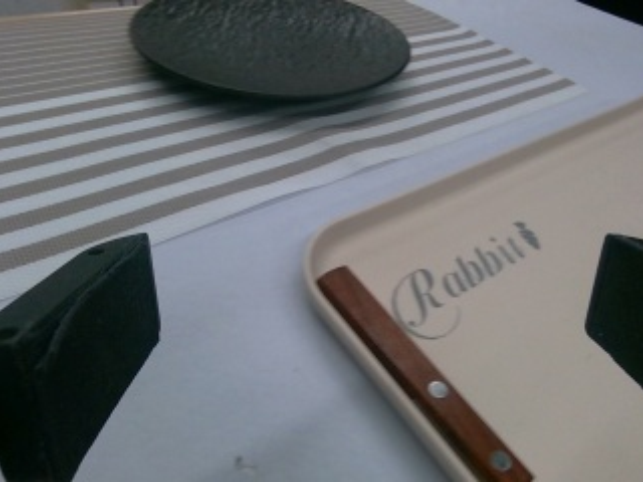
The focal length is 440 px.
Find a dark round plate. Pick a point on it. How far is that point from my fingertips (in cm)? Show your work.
Where the fingertips would meet: at (364, 248), depth ≈ 11.2 cm
Dark round plate: at (280, 49), depth ≈ 34.2 cm
Ahead = object depth - fingertip depth = 34.2 - 11.2 = 23.0 cm
Right of the fingertips ≈ -4.6 cm
Down from the fingertips ≈ -15.3 cm
Straight-line distance = √(ahead² + right² + down²) = √(23.0² + (-4.6)² + (-15.3)²) = 28.0 cm
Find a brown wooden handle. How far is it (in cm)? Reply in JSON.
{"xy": [475, 442], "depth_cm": 13.5}
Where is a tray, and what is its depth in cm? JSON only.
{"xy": [639, 175], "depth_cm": 28.1}
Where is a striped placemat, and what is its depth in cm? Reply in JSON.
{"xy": [89, 155], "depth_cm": 23.4}
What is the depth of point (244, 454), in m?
0.139
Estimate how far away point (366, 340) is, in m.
0.160
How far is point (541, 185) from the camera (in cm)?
25.8
